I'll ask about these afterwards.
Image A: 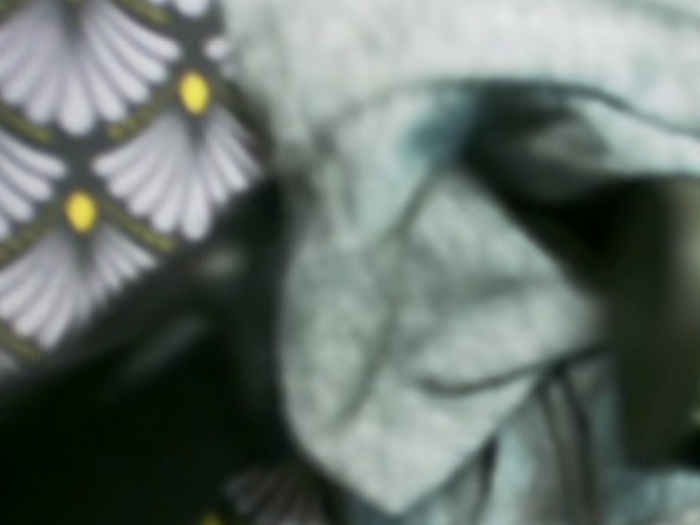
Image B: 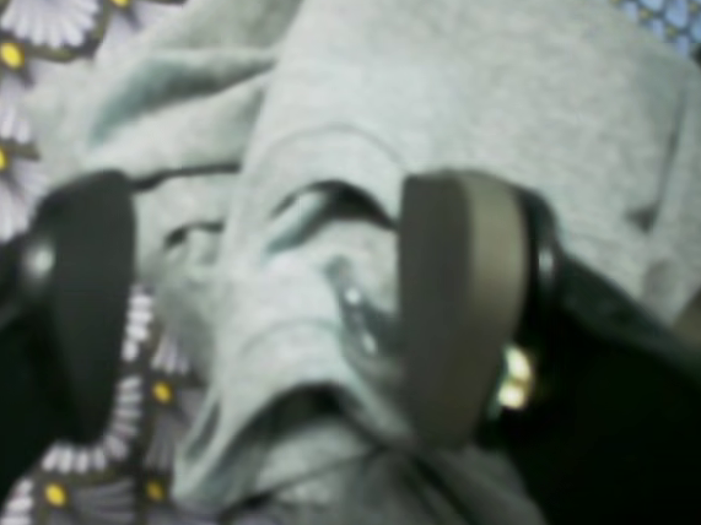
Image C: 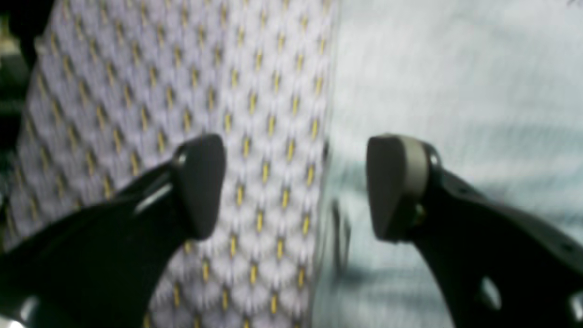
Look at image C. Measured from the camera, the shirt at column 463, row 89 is 22.4 cm away.
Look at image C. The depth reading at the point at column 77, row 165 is 22.7 cm.
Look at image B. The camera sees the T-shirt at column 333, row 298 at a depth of 14.9 cm.
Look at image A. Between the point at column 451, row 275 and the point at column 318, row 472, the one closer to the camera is the point at column 451, row 275.
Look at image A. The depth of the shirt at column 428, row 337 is 10.3 cm.
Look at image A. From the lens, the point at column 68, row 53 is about 12.8 cm away.
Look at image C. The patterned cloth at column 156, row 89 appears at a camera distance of 23.6 cm.
